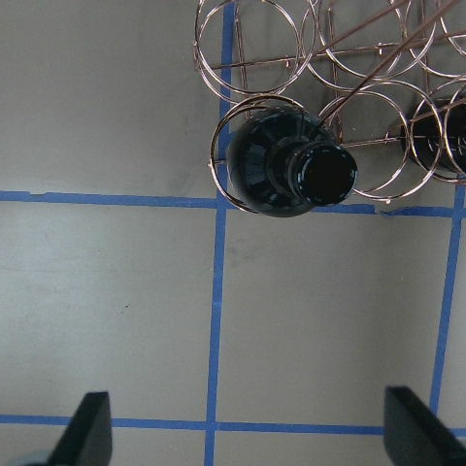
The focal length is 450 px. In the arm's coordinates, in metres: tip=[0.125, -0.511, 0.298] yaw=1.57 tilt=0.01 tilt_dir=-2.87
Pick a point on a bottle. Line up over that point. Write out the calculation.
Bottle: at (289, 169)
Going straight down, the gripper lands at: (224, 265)
Error right in the image ~ 0.025 m
Error up in the image ~ 0.083 m
Image right, in the arm's axes = (cos(yaw), sin(yaw)) = (cos(1.57), sin(1.57)) = (0.001, 1.000)
Image up, in the arm's axes = (-sin(yaw), cos(yaw)) = (-1.000, 0.001)
Move = error right * image right + error up * image up = 0.025 * (0.001, 1.000) + 0.083 * (-1.000, 0.001) = (-0.083, 0.025) m
Goal = tip + move = (0.125, -0.511) + (-0.083, 0.025) = (0.042, -0.486) m
Length of the move = sqrt((-0.083)**2 + 0.025**2) = 0.087 m
Already lined up (within 0.02 m)? 0.087 >= 0.02, so no
